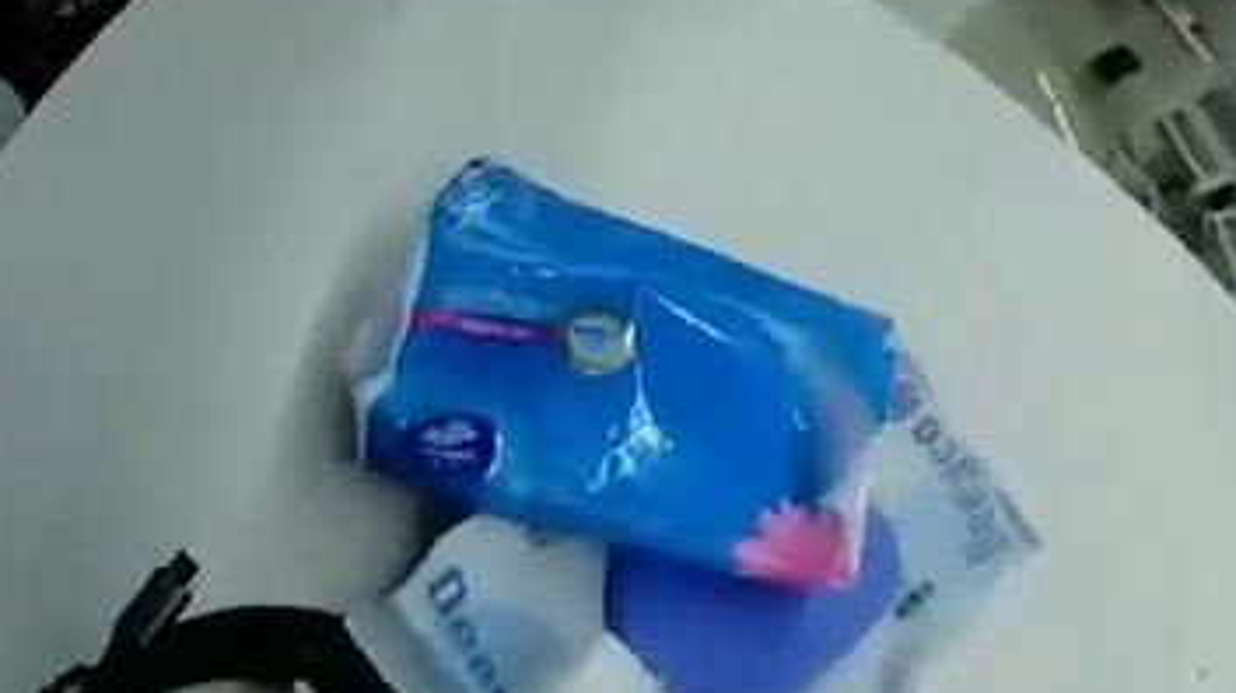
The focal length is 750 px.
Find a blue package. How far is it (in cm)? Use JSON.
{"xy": [582, 376], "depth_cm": 16.9}
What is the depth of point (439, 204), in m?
0.154
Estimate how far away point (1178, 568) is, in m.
0.399
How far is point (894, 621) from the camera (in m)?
0.243
